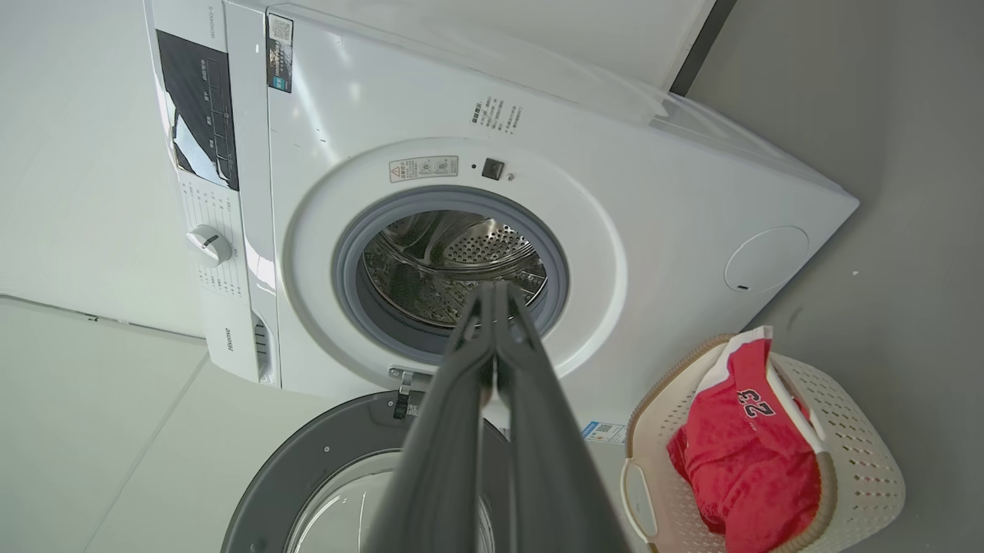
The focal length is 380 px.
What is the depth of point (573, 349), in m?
0.630
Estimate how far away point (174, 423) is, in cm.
116.5
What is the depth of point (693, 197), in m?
0.447
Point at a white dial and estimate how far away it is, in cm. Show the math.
Position in the image: (213, 250)
Edges: (199, 226), (219, 264)
Span in pixels = sqrt((219 - 199)^2 + (264 - 226)^2) = 43 px
Actual span: about 5.3 cm
Distance from the camera = focal length * actual span / span in pixels = 380 * 5.3 / 43 = 46.8 cm
